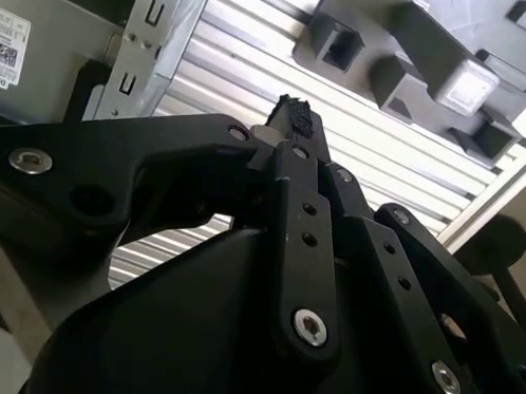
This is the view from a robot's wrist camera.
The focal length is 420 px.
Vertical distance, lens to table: 13.6 inches
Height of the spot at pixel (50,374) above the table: 12.6 inches
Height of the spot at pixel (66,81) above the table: 6.1 inches
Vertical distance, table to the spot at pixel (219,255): 11.5 inches
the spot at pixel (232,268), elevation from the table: 11.6 inches
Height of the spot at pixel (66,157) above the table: 11.3 inches
